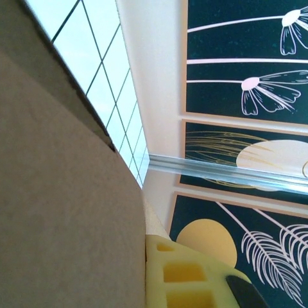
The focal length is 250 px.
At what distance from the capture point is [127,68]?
1.682ft

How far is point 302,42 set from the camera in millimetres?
455

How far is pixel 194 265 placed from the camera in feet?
0.23

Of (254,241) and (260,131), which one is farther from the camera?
(254,241)

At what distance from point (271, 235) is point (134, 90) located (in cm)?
58.9

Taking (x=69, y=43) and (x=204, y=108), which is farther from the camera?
(x=204, y=108)

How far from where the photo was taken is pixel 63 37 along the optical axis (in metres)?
0.29

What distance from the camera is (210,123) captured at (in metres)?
0.70

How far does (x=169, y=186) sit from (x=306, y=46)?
0.57m

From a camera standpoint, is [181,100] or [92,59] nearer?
[92,59]

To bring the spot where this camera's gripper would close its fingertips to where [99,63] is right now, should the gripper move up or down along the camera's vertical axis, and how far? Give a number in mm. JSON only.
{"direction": "up", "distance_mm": 175}

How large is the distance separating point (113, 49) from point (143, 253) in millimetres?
417

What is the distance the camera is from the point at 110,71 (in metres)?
0.43

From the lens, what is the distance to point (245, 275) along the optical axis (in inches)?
28.96

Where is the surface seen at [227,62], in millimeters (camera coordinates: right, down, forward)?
(145, -183, 520)

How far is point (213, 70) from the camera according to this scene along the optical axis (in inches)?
21.43

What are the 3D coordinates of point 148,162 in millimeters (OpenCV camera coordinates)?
(-19, 29, 853)

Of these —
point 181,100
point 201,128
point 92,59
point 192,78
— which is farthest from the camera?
point 201,128

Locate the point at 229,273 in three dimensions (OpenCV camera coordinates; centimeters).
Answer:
(1.9, 3.1, 6.7)

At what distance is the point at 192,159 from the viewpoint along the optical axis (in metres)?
0.89

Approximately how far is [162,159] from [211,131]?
9.55 inches

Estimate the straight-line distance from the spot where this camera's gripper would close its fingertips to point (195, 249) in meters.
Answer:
0.75

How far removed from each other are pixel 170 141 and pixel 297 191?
0.43m

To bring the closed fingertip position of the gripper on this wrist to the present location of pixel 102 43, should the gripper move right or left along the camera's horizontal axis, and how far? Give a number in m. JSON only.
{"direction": "left", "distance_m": 0.074}

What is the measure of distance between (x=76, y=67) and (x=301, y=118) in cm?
52.6

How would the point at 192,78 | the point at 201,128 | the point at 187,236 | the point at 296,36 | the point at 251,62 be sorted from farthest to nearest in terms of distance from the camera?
the point at 187,236 → the point at 201,128 → the point at 192,78 → the point at 251,62 → the point at 296,36

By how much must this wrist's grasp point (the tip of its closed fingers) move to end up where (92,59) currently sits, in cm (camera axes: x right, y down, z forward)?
(-8.4, -17.3, 27.2)
